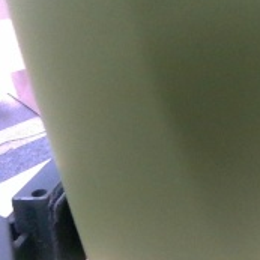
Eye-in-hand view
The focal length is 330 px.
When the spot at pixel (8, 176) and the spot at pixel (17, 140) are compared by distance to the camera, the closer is the spot at pixel (8, 176).
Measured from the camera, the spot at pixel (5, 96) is 7.0 ft away.
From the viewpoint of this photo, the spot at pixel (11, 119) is 6.3 ft away.
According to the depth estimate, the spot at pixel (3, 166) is 5.1 ft from the camera.
